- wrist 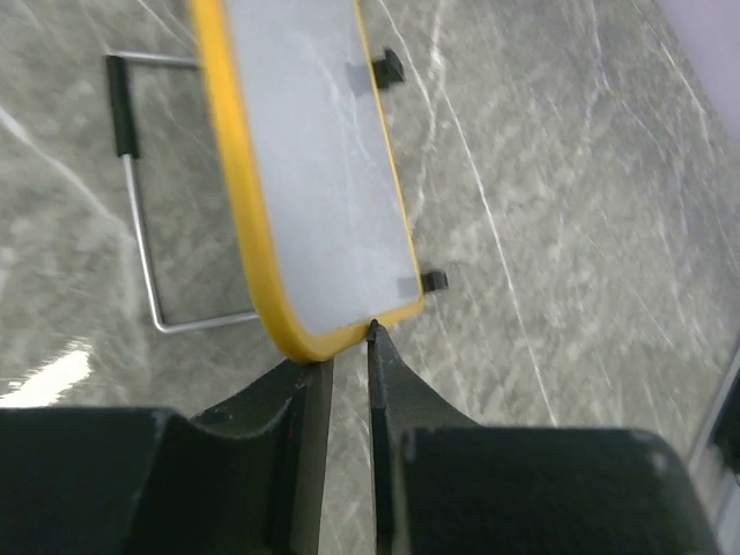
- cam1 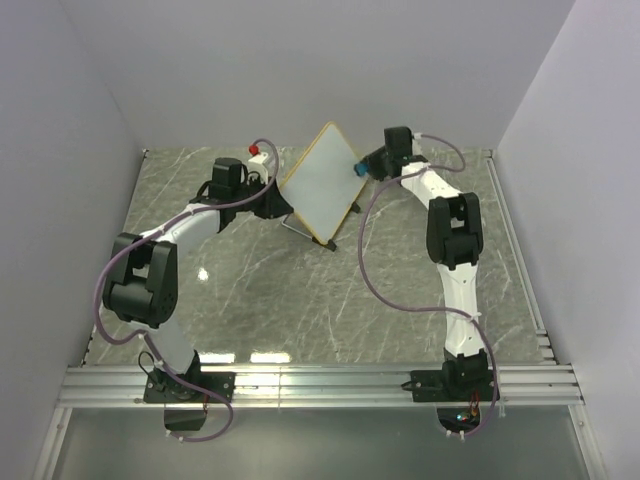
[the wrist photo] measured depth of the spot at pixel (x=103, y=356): 222 mm.
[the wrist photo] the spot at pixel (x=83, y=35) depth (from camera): 238 mm.
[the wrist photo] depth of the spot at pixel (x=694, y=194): 506 mm.
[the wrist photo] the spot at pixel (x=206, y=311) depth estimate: 248 mm.
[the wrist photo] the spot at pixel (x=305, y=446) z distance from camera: 88 mm.
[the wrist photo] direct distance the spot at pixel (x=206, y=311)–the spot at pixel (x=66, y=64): 147 mm.
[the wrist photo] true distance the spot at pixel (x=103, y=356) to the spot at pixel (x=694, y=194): 590 mm.
